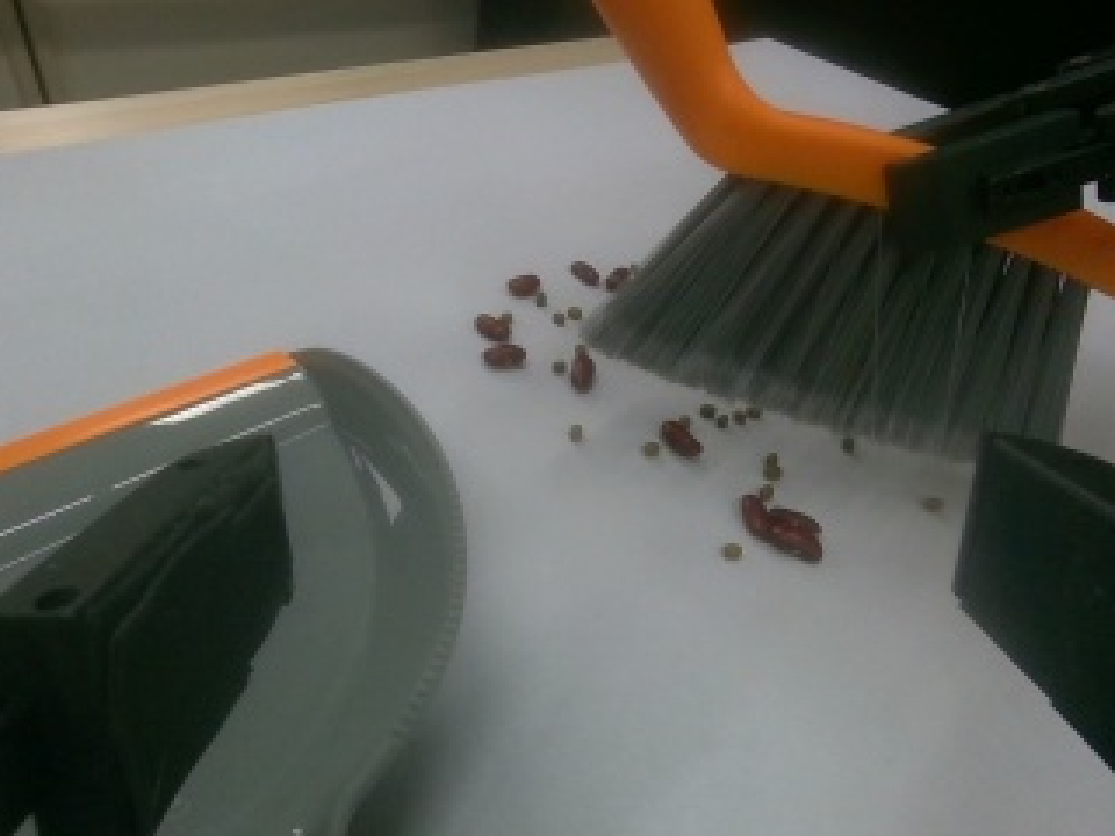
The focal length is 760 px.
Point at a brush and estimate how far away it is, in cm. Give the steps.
Location: (904, 343)
Edge pixels: (743, 397), (869, 129)
Size in pixels = √((869 - 743)² + (397 - 129)²) = 296 px
Physical size ≈ 7.4 cm
Depth = focal length · physical size / size in pixels = 760 · 7.4 / 296 = 19.0 cm
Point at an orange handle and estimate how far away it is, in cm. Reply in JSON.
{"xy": [764, 144], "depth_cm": 18.3}
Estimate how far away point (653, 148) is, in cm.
43.1
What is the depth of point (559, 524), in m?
0.214
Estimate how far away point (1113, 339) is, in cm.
34.1
